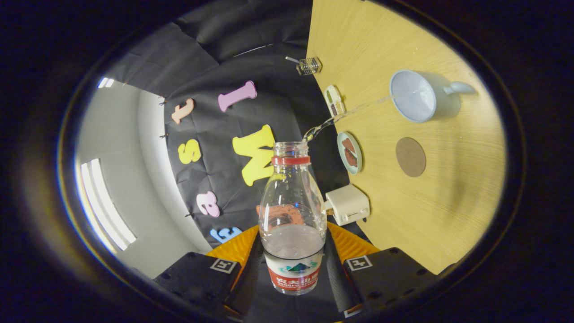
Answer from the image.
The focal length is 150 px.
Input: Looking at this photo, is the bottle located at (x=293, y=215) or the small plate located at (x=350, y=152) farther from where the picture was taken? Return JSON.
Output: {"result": "small plate"}
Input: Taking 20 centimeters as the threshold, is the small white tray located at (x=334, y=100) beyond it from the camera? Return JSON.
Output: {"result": true}
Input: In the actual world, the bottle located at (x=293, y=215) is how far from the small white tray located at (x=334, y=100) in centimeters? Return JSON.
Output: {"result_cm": 58.6}
